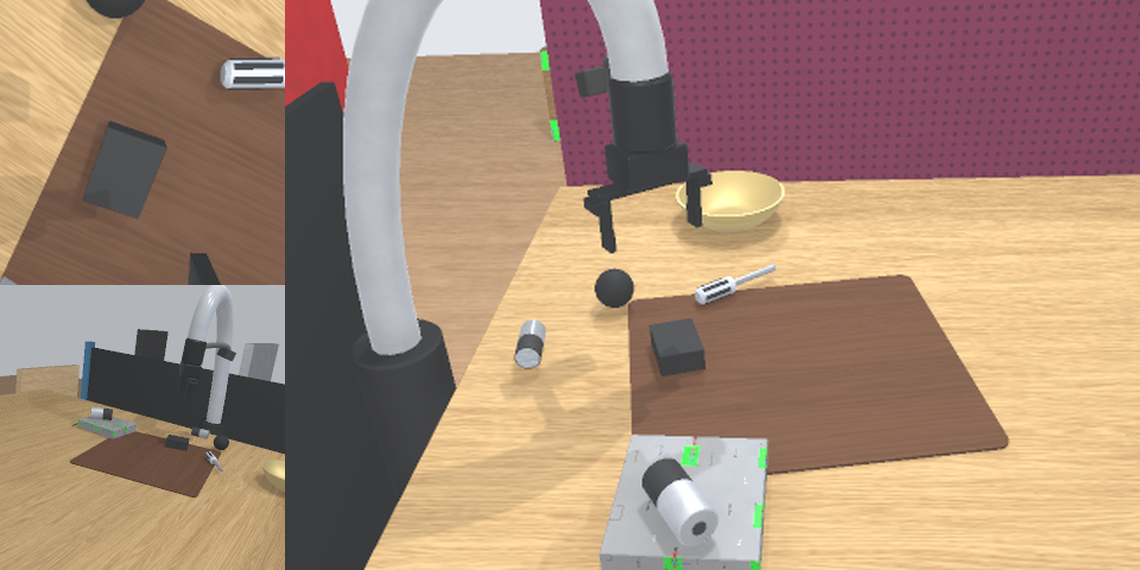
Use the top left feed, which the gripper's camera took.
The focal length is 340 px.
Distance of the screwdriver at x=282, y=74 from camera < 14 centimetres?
No.
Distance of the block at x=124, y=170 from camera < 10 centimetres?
No.
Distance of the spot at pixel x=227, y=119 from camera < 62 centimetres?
Yes.
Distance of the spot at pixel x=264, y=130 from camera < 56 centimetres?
Yes.
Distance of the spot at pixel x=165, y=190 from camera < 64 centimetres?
Yes.
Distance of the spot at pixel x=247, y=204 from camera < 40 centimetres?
Yes.
